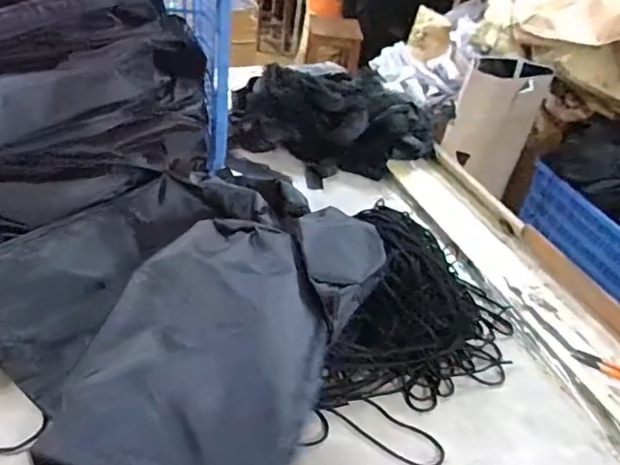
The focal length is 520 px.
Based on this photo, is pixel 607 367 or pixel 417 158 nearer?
pixel 607 367

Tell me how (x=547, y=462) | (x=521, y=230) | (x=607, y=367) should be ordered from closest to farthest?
(x=547, y=462), (x=607, y=367), (x=521, y=230)

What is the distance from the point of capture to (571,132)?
202.3 cm

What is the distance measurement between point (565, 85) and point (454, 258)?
1.400 metres

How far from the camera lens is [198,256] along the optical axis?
1.991 feet

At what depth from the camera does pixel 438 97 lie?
2.056 m

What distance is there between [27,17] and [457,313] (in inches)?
28.08

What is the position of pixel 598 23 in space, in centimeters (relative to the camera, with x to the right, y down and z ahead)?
(89.0, -64.3, 183.0)

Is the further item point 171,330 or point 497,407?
point 497,407

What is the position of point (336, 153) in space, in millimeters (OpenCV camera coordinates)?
(44, -145, 1016)

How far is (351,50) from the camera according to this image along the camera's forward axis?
2633mm

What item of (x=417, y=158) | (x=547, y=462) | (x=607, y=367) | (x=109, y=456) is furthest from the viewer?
(x=417, y=158)

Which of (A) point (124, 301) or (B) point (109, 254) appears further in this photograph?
(B) point (109, 254)

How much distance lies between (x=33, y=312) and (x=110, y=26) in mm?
430

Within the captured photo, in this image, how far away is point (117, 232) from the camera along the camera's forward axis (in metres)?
0.712

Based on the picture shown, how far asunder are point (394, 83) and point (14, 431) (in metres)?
1.795

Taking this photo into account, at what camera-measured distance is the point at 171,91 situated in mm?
784

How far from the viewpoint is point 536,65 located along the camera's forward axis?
192.7 centimetres

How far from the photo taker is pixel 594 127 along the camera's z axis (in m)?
1.975

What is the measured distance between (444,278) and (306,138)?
436 millimetres

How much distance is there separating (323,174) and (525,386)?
1.661 feet

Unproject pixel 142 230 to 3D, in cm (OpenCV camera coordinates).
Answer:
(-24.6, -0.2, 74.5)

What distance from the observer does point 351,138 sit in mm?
1018
